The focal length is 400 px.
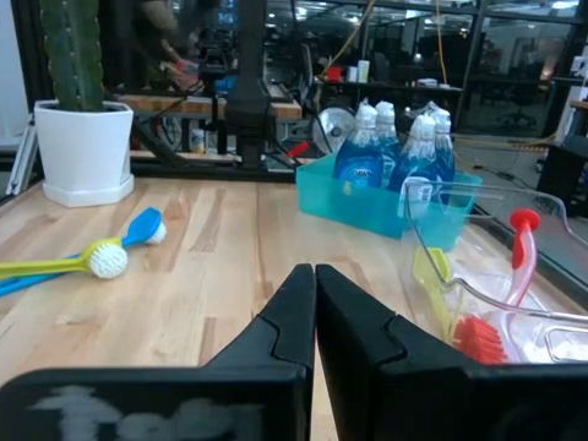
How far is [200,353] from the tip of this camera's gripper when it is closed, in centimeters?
24.6

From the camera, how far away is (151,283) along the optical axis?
413 mm

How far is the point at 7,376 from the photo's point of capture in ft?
0.932

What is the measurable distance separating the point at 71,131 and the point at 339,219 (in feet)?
1.293

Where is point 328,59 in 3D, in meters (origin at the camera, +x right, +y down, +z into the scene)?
(0.336, -1.556, 3.859)

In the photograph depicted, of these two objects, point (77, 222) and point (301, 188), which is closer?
point (77, 222)

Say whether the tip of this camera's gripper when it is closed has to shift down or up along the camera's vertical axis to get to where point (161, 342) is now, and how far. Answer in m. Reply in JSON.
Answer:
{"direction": "down", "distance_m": 0.084}

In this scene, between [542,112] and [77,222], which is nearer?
[77,222]

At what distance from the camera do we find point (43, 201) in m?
0.589

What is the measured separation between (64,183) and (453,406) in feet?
2.081

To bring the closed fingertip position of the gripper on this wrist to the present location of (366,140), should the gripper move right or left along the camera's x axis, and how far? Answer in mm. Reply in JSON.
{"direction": "right", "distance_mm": 91}

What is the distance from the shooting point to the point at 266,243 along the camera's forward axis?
519 mm

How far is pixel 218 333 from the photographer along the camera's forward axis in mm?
347

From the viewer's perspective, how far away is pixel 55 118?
523 millimetres

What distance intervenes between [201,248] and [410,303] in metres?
0.254

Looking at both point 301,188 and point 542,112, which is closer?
point 301,188

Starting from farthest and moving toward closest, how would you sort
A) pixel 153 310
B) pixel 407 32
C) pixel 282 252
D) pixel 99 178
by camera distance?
pixel 407 32 → pixel 99 178 → pixel 282 252 → pixel 153 310

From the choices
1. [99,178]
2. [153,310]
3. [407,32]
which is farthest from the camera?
[407,32]

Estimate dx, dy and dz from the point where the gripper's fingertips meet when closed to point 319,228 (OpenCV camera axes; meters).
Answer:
(0.028, -0.007, 0.469)

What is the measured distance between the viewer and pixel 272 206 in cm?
64.3

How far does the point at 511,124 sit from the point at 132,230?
15.231 ft

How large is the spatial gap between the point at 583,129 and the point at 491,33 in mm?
1292

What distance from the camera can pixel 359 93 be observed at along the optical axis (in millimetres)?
3989

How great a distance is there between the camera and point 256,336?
2.65 inches

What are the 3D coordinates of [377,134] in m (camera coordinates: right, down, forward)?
(0.114, -0.117, 0.546)

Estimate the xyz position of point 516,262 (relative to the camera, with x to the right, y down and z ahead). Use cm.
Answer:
(22.6, 4.3, 40.8)

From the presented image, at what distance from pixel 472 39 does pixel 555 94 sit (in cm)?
104.2
